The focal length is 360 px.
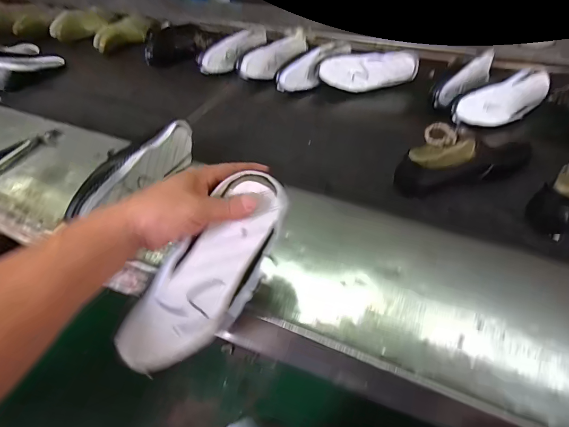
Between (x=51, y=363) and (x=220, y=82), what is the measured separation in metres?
0.817

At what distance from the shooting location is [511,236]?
20.83 inches

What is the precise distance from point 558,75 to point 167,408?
132.8cm

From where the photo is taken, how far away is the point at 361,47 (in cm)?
104.3

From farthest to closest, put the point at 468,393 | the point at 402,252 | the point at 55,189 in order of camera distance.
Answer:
the point at 55,189, the point at 402,252, the point at 468,393

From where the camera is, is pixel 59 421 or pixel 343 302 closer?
pixel 343 302

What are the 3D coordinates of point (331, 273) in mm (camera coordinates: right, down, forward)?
(62, 79, 466)

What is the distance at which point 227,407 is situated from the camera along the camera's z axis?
3.367ft

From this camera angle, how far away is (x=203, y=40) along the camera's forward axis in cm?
115.3

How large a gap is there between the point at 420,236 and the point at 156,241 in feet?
1.199

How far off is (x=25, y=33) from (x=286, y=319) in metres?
1.500

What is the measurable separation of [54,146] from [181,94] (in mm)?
368

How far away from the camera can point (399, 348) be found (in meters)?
0.388

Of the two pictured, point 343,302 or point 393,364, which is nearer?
point 393,364

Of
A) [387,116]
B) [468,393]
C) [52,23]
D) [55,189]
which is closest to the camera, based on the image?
[468,393]

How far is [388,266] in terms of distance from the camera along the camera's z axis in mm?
468

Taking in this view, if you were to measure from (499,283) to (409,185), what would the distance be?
0.718 feet

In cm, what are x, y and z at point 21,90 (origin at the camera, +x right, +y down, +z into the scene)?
(-73.0, -34.3, 100.7)

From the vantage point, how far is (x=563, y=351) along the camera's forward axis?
373mm

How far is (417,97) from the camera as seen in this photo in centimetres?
91.9

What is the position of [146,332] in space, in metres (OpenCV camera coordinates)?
(-0.139, 0.121, 0.365)

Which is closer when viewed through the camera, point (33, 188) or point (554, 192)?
point (554, 192)

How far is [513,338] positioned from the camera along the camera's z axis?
388 mm
